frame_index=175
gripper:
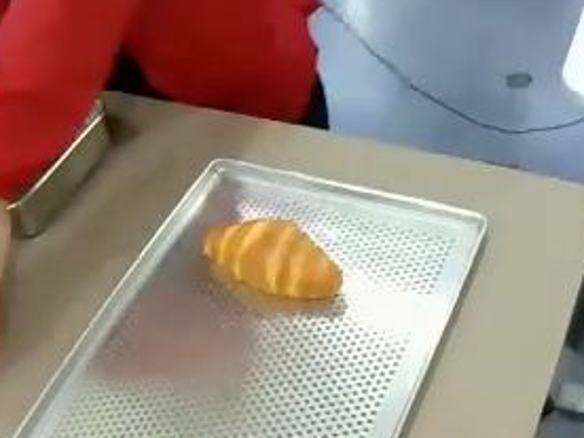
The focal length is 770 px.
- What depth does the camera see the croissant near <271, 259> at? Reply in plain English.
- In camera coordinates, the croissant near <271, 259> has a depth of 0.671 m.
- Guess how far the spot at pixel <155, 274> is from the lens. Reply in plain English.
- Seen from the camera, the spot at pixel <155, 274> lies at a depth of 0.740 m.
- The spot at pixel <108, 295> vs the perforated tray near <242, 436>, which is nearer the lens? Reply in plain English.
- From the camera's viewpoint, the closer of the spot at pixel <108, 295> and the perforated tray near <242, 436> is the perforated tray near <242, 436>.
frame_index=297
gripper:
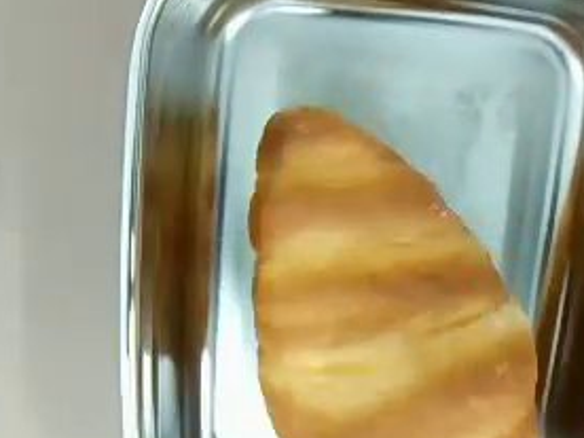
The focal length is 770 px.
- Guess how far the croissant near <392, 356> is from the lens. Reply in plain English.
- The croissant near <392, 356> appears at a camera distance of 0.173 m.
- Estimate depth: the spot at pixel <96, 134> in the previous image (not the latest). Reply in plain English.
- The camera is separated from the spot at pixel <96, 134> in the previous image (not the latest) by 0.851 m.
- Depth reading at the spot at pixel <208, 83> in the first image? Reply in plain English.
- Relative to the camera, the spot at pixel <208, 83> in the first image sits at a depth of 0.946 m.
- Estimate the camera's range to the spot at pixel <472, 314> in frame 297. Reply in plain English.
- The spot at pixel <472, 314> in frame 297 has a depth from the camera of 0.175 m.
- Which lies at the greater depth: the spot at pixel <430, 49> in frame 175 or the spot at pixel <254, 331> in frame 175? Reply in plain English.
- Of the two, the spot at pixel <430, 49> in frame 175 and the spot at pixel <254, 331> in frame 175, the farther is the spot at pixel <430, 49> in frame 175.
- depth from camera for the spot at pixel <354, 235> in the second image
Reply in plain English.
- The estimated depth of the spot at pixel <354, 235> in the second image from the camera is 0.177 m.
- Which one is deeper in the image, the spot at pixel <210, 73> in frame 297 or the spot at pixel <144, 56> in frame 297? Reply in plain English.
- Given the spot at pixel <144, 56> in frame 297 and the spot at pixel <210, 73> in frame 297, the farther one from the lens is the spot at pixel <210, 73> in frame 297.
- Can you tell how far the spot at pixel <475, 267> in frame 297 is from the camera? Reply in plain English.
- The scene depth at the spot at pixel <475, 267> in frame 297 is 0.178 m.
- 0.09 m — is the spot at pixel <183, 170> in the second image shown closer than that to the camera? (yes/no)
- No
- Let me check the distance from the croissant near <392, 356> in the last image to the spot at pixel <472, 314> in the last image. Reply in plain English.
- The croissant near <392, 356> in the last image and the spot at pixel <472, 314> in the last image are 0.022 m apart.
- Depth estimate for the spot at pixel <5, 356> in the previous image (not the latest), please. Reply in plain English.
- The photo places the spot at pixel <5, 356> in the previous image (not the latest) at a depth of 0.704 m.
